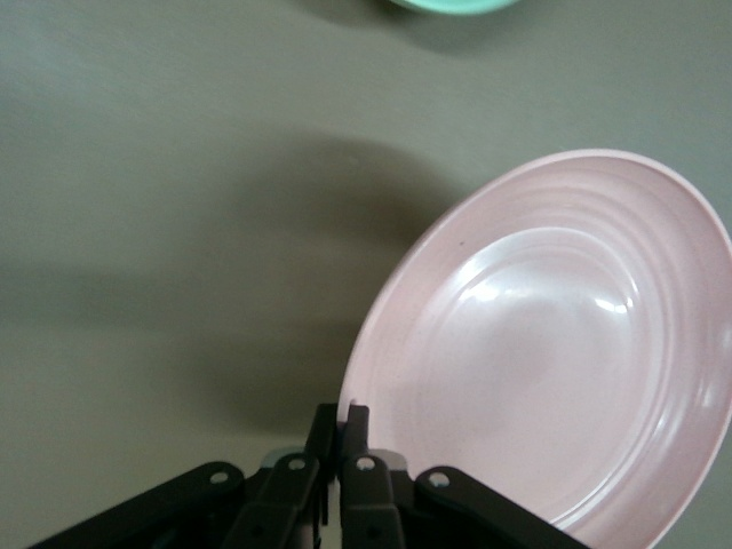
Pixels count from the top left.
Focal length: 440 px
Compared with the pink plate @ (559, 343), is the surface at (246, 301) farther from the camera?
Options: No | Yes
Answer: Yes
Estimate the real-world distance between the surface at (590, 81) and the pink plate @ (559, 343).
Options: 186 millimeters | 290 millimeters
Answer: 186 millimeters
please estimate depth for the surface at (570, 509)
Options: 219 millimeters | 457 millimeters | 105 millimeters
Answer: 219 millimeters
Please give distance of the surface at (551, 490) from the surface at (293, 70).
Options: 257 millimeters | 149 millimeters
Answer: 257 millimeters
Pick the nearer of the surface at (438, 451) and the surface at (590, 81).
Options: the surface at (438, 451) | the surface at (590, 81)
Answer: the surface at (438, 451)
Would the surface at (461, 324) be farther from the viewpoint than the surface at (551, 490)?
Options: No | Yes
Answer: No
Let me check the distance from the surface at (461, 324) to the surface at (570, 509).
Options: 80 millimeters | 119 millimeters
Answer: 119 millimeters
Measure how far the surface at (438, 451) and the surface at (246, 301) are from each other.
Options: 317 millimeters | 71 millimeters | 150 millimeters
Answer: 150 millimeters
